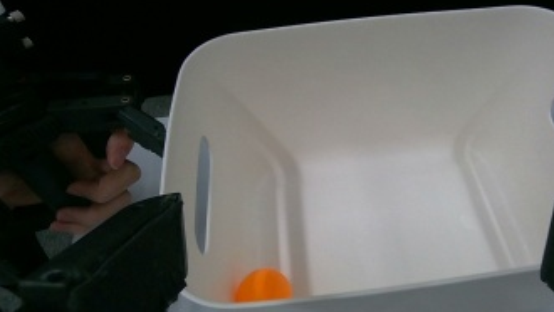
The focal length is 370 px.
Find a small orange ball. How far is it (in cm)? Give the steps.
Position in the image: (261, 284)
Opposite edges: (236, 286), (290, 282)
Size in the image = √((290 - 236)² + (286 - 282)²) = 54 px
Real size ≈ 3.8 cm
Distance = focal length × real size / size in the image = 370 × 3.8 / 54 = 26.0 cm
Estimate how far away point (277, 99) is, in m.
0.293
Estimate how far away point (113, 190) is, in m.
0.268
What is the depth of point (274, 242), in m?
0.319
